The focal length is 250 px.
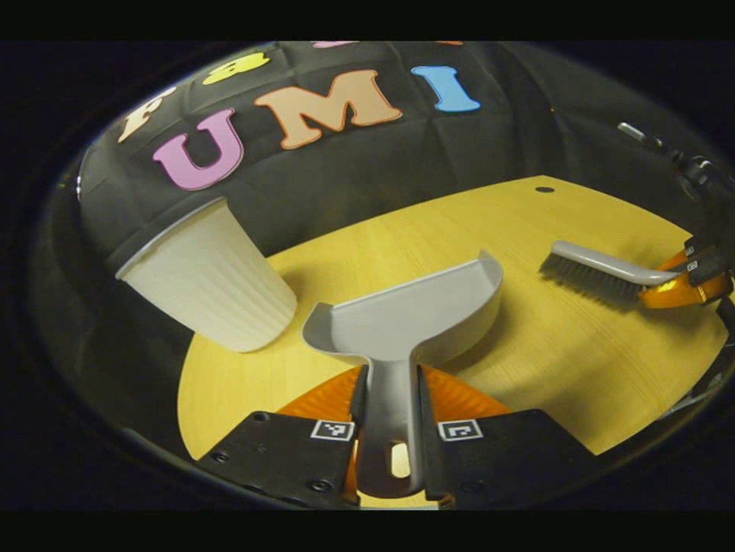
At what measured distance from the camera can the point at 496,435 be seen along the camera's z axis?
0.182 ft

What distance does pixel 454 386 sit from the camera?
101 millimetres

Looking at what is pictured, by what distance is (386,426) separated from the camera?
0.092 m

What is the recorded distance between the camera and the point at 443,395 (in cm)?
9.5

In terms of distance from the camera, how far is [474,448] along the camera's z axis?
0.052m

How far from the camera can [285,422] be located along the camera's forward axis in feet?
0.232

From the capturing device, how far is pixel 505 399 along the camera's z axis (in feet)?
0.505

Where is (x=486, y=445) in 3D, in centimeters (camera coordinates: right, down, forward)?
(3.5, 6.0, 5.2)

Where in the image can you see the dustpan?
[409,319]

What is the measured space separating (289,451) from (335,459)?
15 mm

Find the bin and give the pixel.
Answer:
[208,279]

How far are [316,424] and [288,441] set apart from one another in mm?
14

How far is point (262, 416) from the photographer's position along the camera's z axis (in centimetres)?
7.3

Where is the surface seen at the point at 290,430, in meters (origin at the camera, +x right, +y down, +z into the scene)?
(-0.029, 0.060, 0.066)
